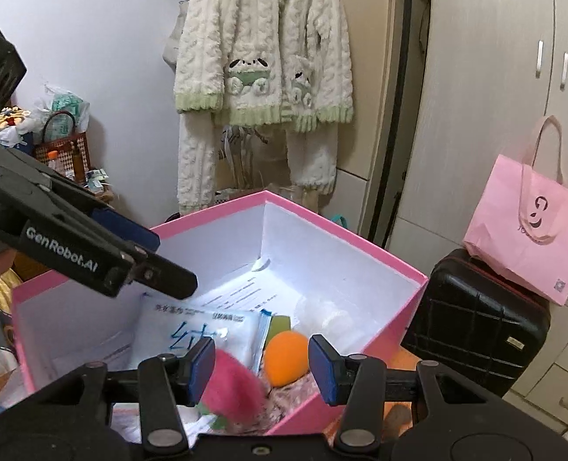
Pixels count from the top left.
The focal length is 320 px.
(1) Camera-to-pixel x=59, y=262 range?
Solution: 10.8 centimetres
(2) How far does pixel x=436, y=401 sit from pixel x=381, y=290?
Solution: 23.7 centimetres
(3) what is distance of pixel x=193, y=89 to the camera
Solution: 75.1 centimetres
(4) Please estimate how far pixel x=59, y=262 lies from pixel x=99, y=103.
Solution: 133.3 centimetres
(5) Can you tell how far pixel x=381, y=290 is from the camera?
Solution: 29.4 centimetres
